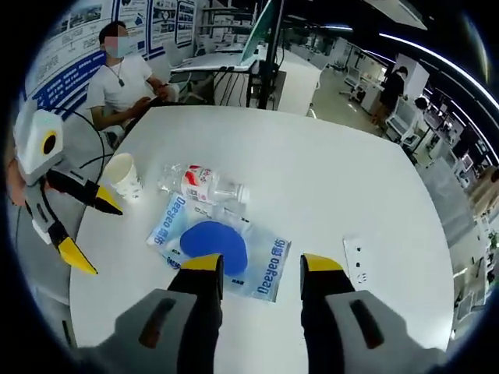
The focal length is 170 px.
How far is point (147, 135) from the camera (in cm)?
38.2
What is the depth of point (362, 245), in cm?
27.2
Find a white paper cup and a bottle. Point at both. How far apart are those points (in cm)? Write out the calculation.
White paper cup: at (120, 171), depth ≈ 22.6 cm
Bottle: at (199, 183), depth ≈ 25.0 cm
Difference in the image plane ≈ 16.5 cm
Depth difference = 25.0 - 22.6 = 2.4 cm
Straight-line distance = √(difference in the image plane² + depth difference²) = √(16.5² + 2.4²) = 16.7 cm
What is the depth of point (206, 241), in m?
0.234
